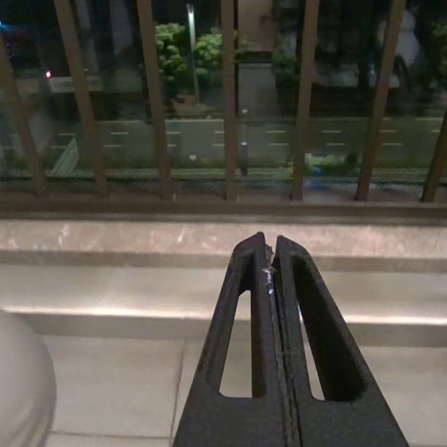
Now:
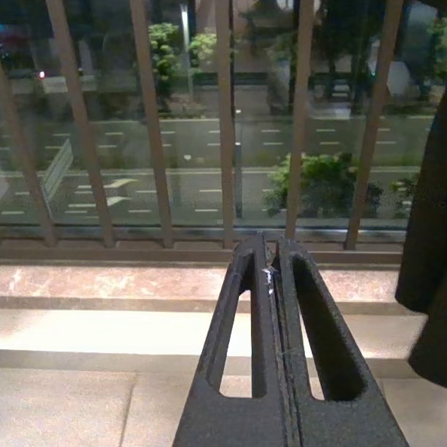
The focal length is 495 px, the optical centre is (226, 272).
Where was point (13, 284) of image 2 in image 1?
[62, 239]
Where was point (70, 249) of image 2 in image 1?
[124, 201]
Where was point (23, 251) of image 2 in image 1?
[73, 204]
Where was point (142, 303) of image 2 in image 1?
[203, 259]
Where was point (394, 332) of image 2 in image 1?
out of view
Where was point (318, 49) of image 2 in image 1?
out of view
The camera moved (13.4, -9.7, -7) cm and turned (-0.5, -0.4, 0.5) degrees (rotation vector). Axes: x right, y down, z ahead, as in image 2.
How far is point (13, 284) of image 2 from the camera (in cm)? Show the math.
Match in image 1: (62, 239)
Lens distortion: small
Without the rotation = (62, 239) rotated by (0.5, 0.4, -0.5) degrees = (65, 236)
Shift in x = 65 - 13 = 52 px
Pixels from centre = 65 - 226 = -161 px
Depth = (focal length * move right - pixels from centre * move ahead) / shift = (495 * 13.4 - (-161) * (-7)) / 52 = (6633 - 1127) / 52 = 5506 / 52 = 105.9 cm
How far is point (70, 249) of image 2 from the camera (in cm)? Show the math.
Match in image 1: (124, 201)
Lens distortion: small
Without the rotation = (124, 201) rotated by (0.5, 0.4, -0.5) degrees = (127, 198)
Shift in x = 127 - 70 = 57 px
Pixels from centre = 127 - 226 = -99 px
Depth = (focal length * move right - pixels from centre * move ahead) / shift = (495 * 13.4 - (-99) * (-7)) / 57 = (6633 - 693) / 57 = 5940 / 57 = 104.2 cm
